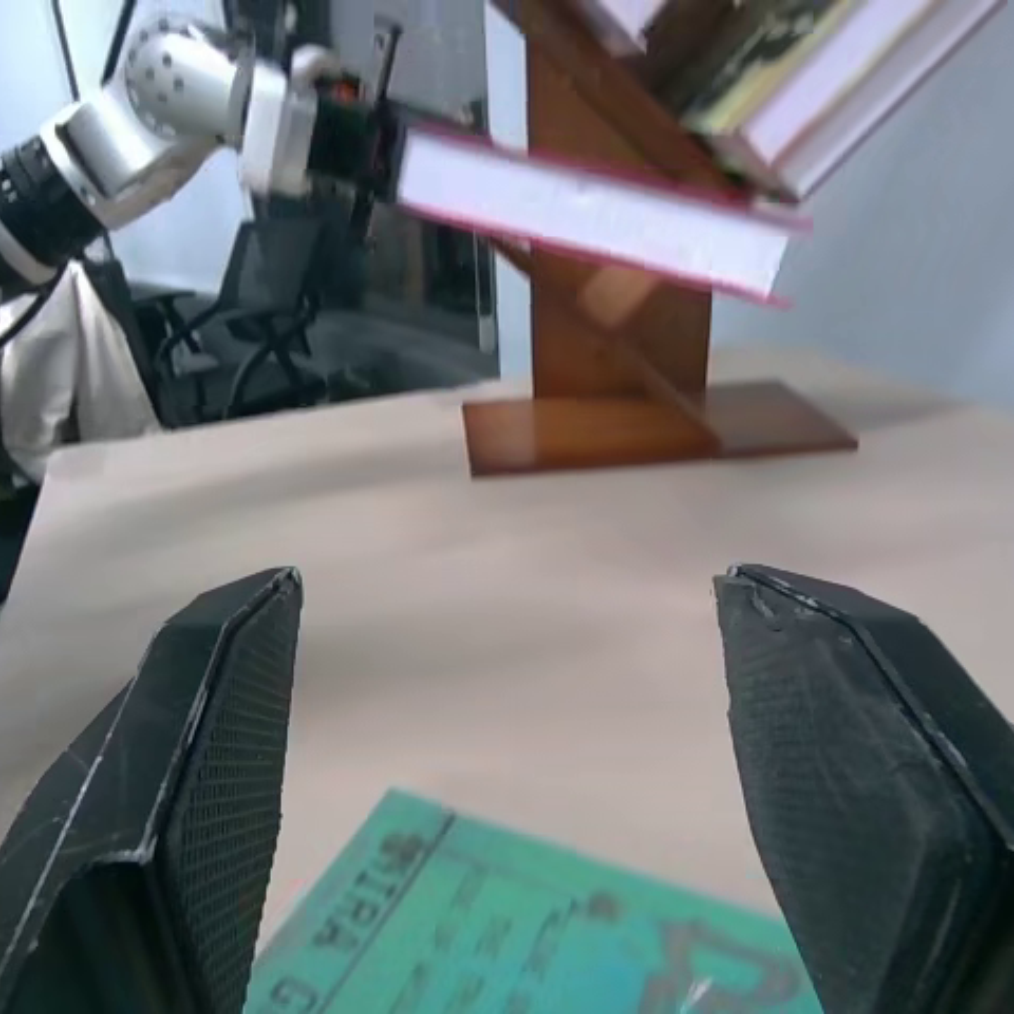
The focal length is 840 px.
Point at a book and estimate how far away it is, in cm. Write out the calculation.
Location: (702, 241)
Endpoints: (400, 163), (779, 259)
Span in the image = √((779 − 400)² + (259 − 163)²) = 391 px
Actual span ≈ 18.2 cm
Depth = focal length × actual span / span in the image = 840 × 18.2 / 391 = 39.1 cm
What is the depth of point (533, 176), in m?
0.386
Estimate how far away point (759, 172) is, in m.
0.493
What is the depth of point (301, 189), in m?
0.420
